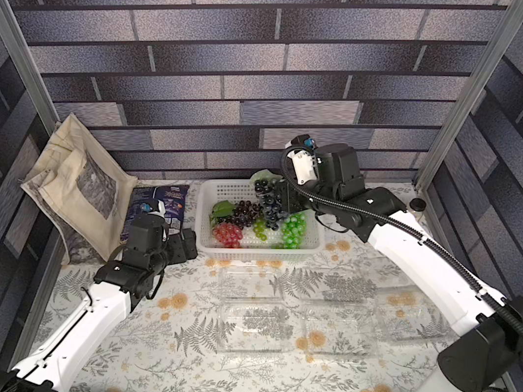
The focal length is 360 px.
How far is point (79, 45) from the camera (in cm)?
91.2
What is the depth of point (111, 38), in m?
0.900
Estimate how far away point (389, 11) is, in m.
0.864
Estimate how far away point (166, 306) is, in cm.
94.8
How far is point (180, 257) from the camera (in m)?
0.755
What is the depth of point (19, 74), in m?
0.930
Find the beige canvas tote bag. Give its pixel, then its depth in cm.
(83, 193), 96.0 cm
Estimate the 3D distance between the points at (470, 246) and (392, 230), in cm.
67.1
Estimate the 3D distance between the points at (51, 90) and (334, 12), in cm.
78.1
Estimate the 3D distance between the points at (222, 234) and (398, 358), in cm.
54.5
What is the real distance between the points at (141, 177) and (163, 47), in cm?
47.4
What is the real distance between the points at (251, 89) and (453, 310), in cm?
76.7
